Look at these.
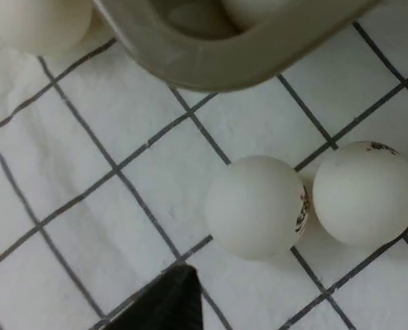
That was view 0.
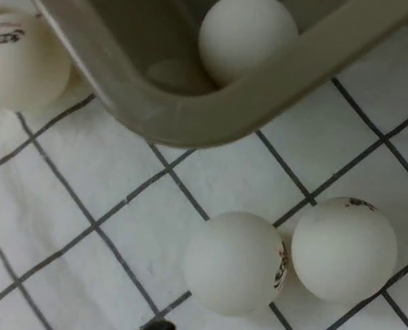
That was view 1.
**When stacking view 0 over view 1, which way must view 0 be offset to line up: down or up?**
Down.

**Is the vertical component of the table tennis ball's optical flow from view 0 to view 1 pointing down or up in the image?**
Down.

